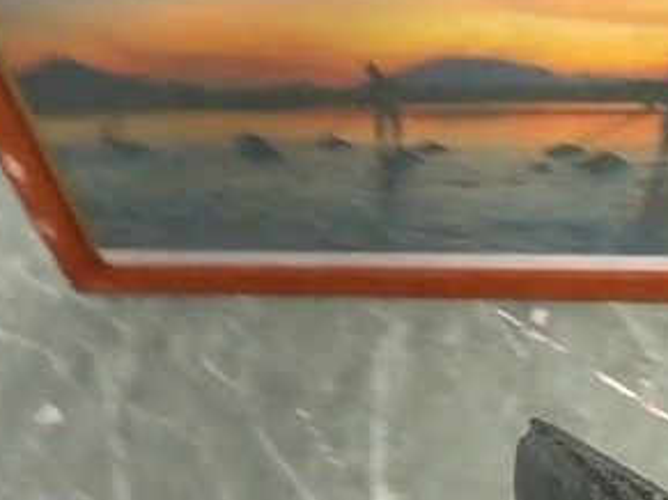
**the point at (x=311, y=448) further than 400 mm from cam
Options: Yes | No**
Yes

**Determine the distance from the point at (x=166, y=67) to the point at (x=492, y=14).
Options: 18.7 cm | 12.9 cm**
12.9 cm

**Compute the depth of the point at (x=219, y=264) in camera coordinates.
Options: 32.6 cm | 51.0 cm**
51.0 cm

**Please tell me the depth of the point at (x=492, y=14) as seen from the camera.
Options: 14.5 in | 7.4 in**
14.5 in

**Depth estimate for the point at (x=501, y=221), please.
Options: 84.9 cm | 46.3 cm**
46.3 cm

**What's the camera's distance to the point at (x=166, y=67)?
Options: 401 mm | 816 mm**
401 mm

